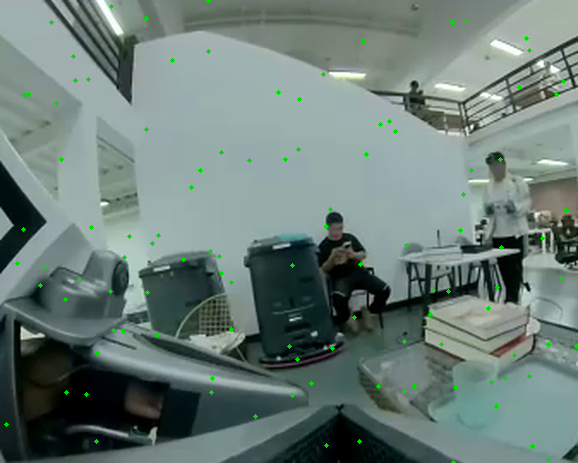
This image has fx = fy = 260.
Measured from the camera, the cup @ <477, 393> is 0.3 meters away.
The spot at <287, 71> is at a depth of 2.8 meters.
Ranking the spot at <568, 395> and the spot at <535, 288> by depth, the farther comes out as the spot at <535, 288>.
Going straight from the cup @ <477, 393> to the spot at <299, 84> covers 3.2 meters.
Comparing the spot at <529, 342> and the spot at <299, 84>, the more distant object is the spot at <299, 84>.
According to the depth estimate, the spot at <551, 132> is 2.9 meters from the camera.
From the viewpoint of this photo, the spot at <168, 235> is 2.6 meters away.
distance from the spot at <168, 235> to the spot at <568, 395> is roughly 2.9 meters
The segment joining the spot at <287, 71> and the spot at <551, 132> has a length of 4.1 meters.
